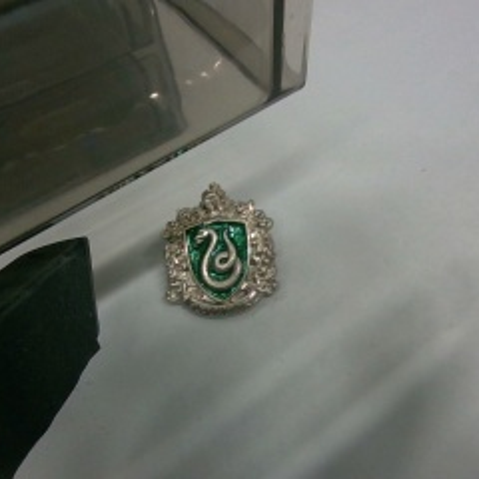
How far away from the viewer does the small metal badge sit, in m? Just the number. 0.130
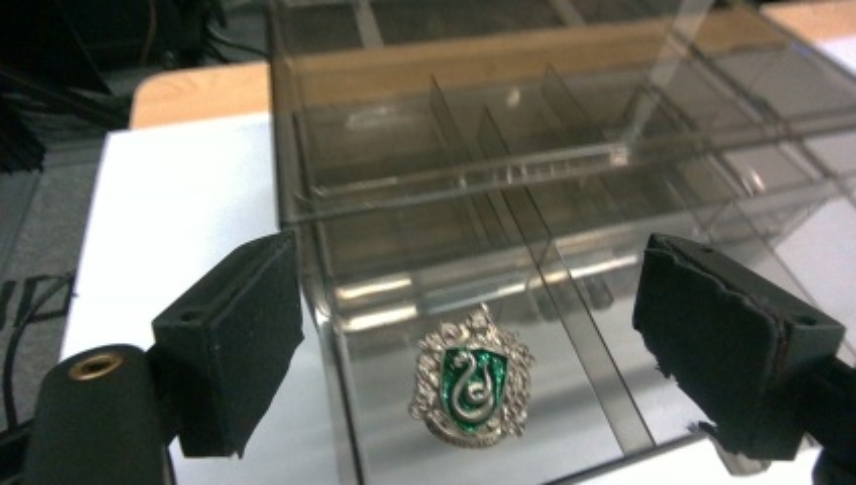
How far away from the viewer does the silver crest badge sit, in m? Just the number. 0.112
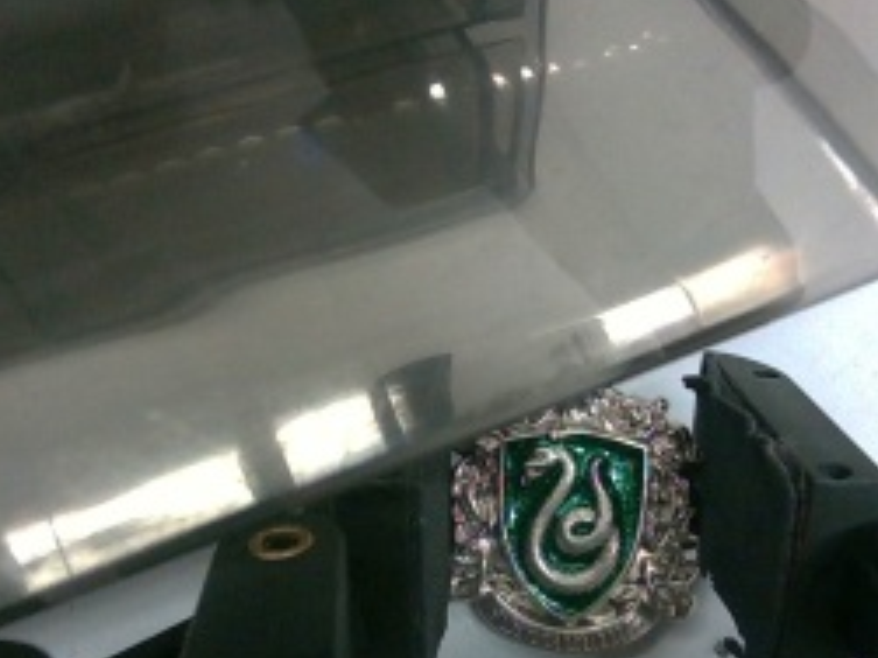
How far away from the viewer does the small metal badge sit, in m? Just the number. 0.083
